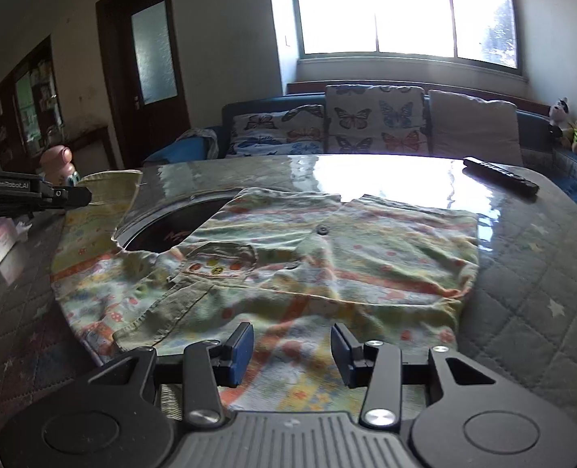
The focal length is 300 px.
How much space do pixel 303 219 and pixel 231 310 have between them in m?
0.179

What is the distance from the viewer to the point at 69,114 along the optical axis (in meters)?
2.329

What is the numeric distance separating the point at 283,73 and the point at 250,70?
0.228 metres

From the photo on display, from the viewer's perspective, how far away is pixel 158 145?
258.4 centimetres

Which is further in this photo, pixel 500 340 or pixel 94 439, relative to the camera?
pixel 500 340

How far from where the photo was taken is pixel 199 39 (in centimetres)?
182.1

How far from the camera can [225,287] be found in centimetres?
24.3

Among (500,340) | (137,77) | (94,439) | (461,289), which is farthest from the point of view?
(137,77)

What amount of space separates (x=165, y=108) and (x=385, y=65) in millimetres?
1926

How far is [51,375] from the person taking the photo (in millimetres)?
179

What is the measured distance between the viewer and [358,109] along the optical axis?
1633mm

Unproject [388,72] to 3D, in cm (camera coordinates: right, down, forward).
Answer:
(82.2, -136.4, 216.1)

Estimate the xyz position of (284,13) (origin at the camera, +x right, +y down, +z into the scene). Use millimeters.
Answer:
(-38, -1715, 1871)

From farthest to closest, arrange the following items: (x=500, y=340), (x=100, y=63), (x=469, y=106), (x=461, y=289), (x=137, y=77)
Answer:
1. (x=137, y=77)
2. (x=100, y=63)
3. (x=469, y=106)
4. (x=461, y=289)
5. (x=500, y=340)

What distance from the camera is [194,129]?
182.9cm

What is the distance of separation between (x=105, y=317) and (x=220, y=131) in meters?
1.891

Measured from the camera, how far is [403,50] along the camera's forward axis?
214.1 cm

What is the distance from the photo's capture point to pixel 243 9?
1.658 meters

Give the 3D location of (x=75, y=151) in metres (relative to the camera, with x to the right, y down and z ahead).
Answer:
(-2.127, -0.874, 2.390)

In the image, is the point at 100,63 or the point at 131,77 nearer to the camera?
the point at 100,63

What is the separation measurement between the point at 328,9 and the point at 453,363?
114.69 inches

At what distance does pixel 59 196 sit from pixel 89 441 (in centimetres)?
23.7

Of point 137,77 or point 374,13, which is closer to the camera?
point 374,13
